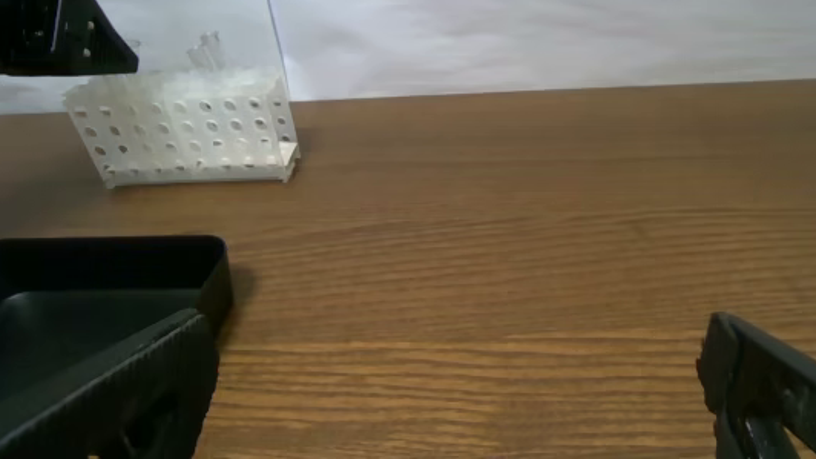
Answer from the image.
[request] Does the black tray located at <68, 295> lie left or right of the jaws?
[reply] left
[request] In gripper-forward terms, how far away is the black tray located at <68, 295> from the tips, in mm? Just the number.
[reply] 198
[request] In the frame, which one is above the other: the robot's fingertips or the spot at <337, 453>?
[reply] the robot's fingertips
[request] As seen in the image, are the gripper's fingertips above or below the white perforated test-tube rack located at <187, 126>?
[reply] below
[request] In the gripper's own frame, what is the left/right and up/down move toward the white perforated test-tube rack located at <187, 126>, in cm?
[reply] left 24.5, down 9.0
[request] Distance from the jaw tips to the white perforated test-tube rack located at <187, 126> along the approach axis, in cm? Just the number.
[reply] 34.0
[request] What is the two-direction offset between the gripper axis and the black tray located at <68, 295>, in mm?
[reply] left 281, down 163
